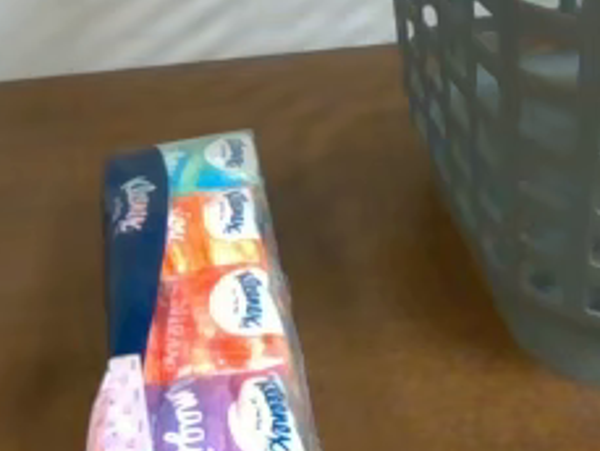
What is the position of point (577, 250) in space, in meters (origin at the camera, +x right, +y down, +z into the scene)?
(0.093, 0.008, 0.289)

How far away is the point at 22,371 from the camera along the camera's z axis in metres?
0.36

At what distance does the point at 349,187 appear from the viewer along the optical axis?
18.52 inches

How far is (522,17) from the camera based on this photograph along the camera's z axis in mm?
255

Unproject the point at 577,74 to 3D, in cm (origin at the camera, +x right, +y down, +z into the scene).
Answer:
(8.3, -4.5, 25.2)

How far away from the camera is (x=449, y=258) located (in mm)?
414

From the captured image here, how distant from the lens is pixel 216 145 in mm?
399

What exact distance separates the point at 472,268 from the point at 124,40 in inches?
12.93

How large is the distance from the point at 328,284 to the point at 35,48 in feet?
1.07

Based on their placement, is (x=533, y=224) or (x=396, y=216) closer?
(x=533, y=224)

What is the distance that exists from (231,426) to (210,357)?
0.03 meters

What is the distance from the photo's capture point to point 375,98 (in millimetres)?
558

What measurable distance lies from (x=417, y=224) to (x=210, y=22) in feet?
0.84

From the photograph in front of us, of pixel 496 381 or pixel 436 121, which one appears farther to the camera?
pixel 436 121

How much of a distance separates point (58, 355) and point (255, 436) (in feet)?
0.49

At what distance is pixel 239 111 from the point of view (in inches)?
21.81

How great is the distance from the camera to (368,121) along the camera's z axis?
1.741ft

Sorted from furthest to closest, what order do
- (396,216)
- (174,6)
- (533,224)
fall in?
(174,6), (396,216), (533,224)

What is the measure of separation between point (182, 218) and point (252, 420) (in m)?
0.11

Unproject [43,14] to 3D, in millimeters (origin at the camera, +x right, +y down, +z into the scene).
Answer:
(-182, -150, 589)

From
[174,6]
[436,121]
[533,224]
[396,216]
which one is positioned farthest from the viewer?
[174,6]

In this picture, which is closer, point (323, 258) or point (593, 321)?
point (593, 321)

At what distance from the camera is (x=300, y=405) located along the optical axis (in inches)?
10.54
